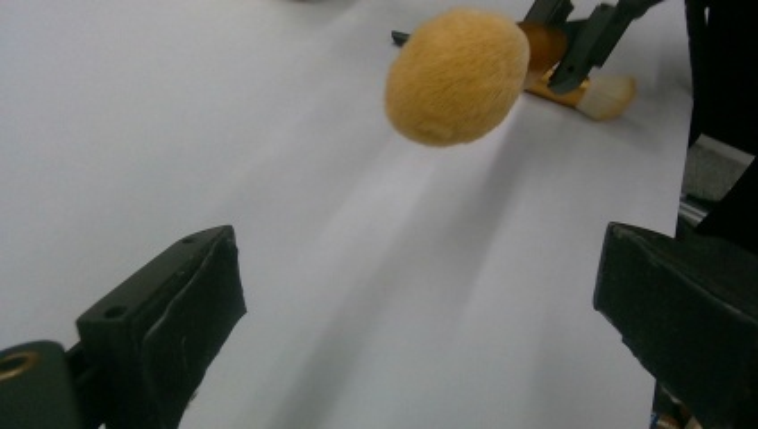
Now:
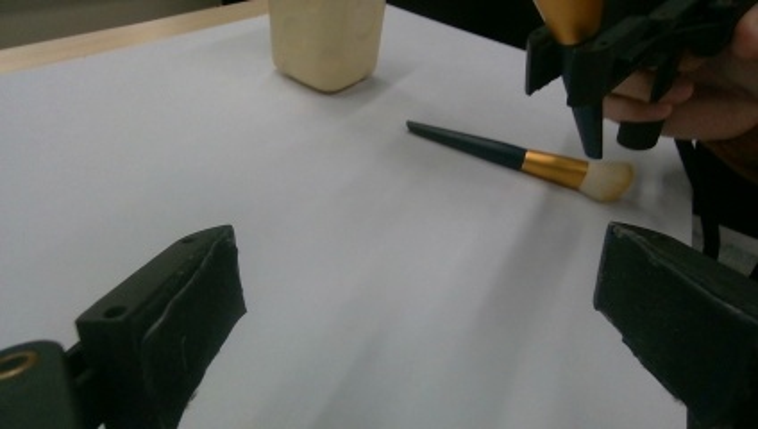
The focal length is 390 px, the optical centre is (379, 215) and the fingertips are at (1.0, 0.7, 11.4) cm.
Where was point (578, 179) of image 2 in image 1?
[576, 97]
